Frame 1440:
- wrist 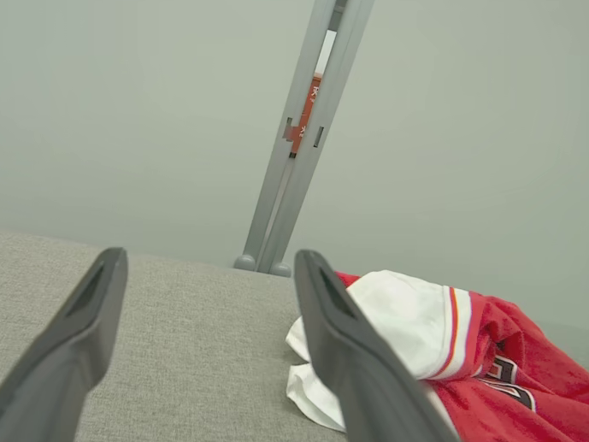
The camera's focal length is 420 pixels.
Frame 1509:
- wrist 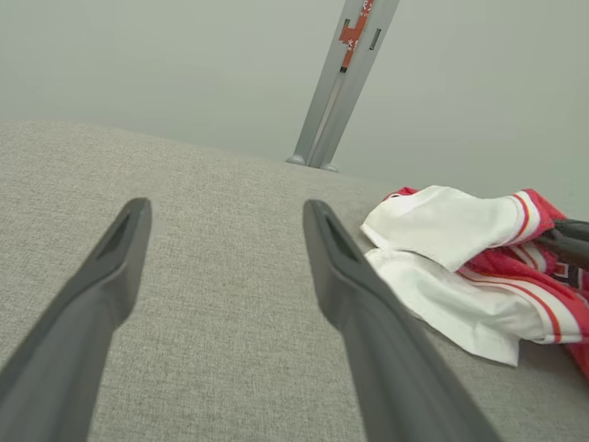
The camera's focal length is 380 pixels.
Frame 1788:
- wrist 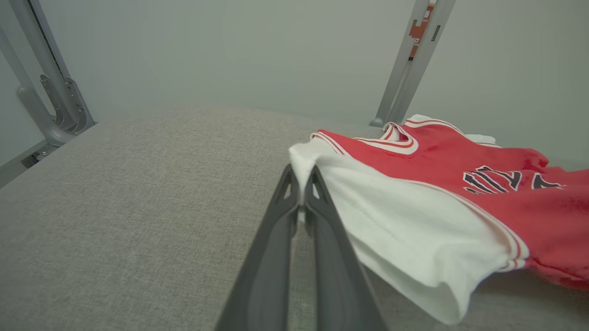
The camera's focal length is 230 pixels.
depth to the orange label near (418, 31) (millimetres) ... 528
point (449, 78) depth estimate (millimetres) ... 576
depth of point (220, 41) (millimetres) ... 598
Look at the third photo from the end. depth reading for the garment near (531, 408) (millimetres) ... 321
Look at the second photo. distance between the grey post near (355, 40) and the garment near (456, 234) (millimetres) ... 485
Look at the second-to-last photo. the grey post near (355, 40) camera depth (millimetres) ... 668
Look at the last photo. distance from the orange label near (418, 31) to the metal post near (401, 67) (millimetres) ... 91
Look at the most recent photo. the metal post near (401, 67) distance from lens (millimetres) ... 584
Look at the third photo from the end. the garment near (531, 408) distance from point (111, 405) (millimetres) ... 286
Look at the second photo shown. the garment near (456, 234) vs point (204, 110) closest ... garment near (456, 234)
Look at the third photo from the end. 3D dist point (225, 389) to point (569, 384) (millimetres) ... 273
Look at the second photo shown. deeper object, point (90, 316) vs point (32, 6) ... point (32, 6)
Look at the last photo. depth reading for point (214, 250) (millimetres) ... 173
